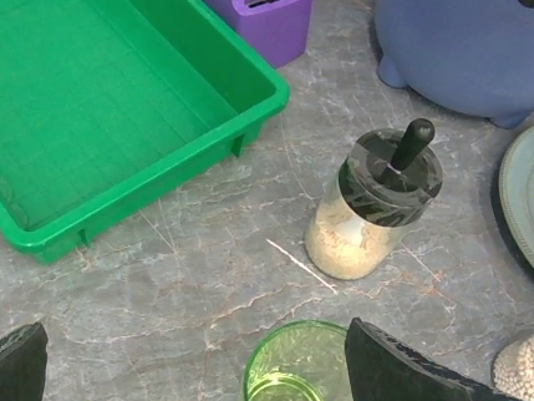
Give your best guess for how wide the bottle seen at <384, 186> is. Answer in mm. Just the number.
58
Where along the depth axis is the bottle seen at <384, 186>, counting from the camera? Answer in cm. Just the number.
33.3
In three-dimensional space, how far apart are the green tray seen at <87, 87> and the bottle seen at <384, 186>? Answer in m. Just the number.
0.282
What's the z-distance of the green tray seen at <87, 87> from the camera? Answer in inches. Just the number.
18.8
